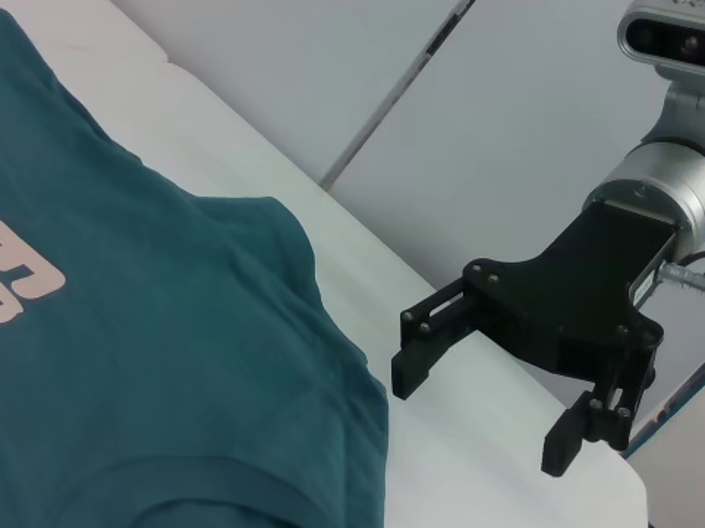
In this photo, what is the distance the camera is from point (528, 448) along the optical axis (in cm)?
65.2

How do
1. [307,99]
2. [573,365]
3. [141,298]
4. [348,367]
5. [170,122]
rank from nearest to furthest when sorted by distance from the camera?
[573,365] < [141,298] < [348,367] < [170,122] < [307,99]

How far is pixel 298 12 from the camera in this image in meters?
0.815

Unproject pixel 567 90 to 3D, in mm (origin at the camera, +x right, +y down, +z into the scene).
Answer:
(182, -147, 757)

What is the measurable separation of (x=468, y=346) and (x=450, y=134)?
0.191 m

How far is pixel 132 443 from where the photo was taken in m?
0.362

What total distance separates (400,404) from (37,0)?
0.442 meters

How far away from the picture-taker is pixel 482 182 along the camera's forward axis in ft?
2.606

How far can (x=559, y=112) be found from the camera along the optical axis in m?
0.762

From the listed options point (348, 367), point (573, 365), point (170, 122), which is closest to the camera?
point (573, 365)

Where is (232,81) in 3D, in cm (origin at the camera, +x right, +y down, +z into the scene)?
(-11.4, -17.3, 84.9)

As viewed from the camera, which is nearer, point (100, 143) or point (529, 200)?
point (100, 143)

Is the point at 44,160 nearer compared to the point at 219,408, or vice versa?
the point at 219,408

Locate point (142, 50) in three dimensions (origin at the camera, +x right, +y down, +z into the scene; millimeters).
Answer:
(-188, -192, 808)

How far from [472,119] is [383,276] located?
16.4 cm

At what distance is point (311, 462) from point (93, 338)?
0.389 feet

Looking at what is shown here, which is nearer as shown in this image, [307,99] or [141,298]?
[141,298]

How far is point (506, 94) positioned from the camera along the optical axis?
30.41 inches

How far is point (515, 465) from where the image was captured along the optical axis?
60.9 cm

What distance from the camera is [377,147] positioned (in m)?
0.817

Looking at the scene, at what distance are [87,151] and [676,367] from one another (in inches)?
20.68

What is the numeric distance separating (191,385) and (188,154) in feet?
0.954

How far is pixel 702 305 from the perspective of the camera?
0.759 m
